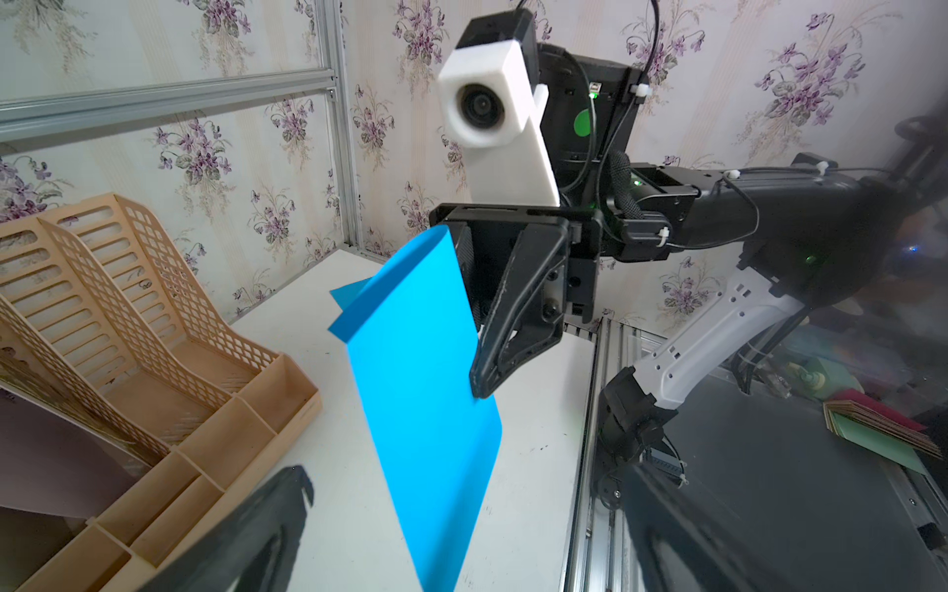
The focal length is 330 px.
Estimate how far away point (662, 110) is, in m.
0.59
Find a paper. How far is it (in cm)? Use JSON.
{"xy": [406, 329], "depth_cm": 9.2}
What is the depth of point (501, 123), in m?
0.15
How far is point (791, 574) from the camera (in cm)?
45.4
